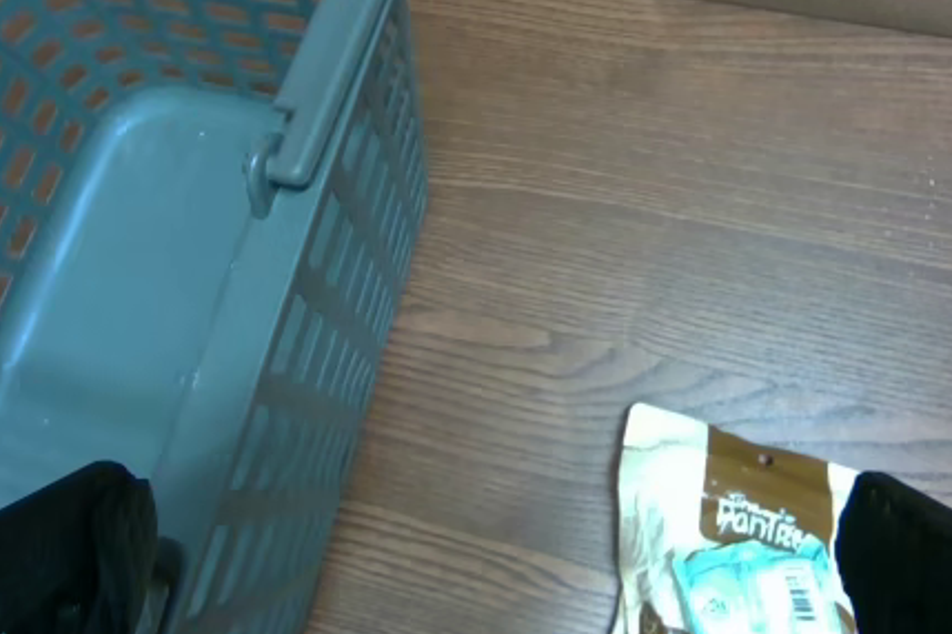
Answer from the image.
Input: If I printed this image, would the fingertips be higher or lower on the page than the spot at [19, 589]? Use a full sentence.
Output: In the image, the fingertips appear higher than the spot at [19, 589].
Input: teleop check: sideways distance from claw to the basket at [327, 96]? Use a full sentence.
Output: The left-right offset of the basket at [327, 96] with respect to the end effector is 1.4 inches left.
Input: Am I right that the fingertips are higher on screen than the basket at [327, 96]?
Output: No.
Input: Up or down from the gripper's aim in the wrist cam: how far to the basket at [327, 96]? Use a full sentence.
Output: In the gripper frame, the basket at [327, 96]'s up/down displacement from the approach line is 1.2 inches up.
